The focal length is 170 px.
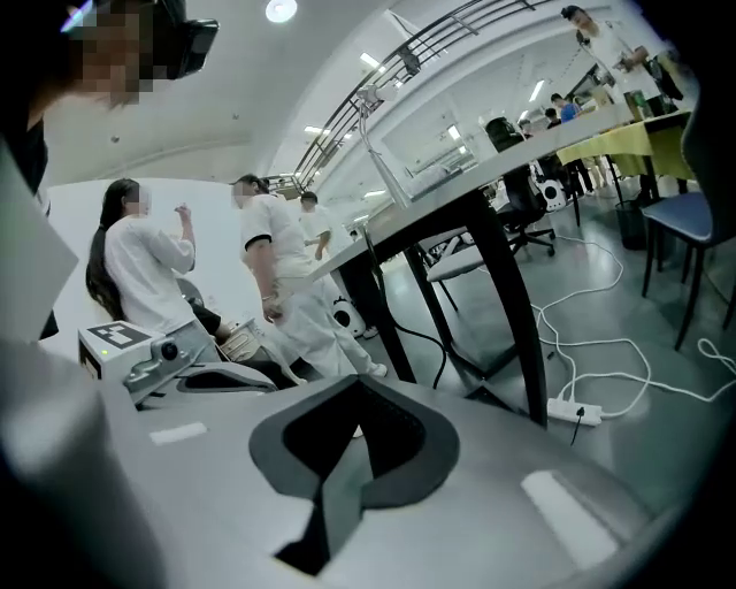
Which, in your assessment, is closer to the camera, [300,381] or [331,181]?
[300,381]

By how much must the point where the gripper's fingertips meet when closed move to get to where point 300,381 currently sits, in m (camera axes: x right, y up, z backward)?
(-0.564, -0.776, -1.268)

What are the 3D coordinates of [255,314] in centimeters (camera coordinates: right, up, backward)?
(-114.2, -27.9, -162.4)

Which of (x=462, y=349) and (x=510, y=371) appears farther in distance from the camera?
(x=462, y=349)

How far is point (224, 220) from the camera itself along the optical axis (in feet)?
5.04

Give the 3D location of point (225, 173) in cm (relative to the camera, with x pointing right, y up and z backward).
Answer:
(-453.6, 374.7, -409.5)

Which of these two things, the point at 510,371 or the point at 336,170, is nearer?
the point at 510,371

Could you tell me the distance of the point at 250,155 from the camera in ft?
13.51

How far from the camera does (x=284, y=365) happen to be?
4.265 feet

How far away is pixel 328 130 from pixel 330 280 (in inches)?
148.47

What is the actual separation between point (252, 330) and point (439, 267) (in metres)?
1.45

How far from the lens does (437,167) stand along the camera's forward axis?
49.4 centimetres

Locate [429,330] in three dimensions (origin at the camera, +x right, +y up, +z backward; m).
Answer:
(0.472, -0.314, -1.206)

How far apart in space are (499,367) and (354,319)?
130.6cm

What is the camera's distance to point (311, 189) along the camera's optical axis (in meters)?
3.73

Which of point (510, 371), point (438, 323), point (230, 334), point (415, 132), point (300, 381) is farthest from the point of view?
point (415, 132)

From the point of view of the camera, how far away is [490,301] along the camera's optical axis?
3.432 feet

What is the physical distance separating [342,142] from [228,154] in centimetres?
362.2

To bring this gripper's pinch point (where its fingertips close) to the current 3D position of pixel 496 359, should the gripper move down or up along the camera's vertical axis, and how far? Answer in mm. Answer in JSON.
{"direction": "down", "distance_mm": 257}

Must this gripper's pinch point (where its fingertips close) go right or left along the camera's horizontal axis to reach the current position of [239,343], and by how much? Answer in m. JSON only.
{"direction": "left", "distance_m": 0.944}

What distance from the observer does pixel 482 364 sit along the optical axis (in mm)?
640

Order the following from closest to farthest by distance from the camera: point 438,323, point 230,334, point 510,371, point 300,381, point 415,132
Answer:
point 510,371 < point 438,323 < point 230,334 < point 300,381 < point 415,132

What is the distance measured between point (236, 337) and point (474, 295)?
1872mm

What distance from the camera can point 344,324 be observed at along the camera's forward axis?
1797mm

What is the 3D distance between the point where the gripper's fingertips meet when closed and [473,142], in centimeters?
68.3

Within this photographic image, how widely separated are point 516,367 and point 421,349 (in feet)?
1.93

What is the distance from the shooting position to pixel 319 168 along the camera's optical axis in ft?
12.72
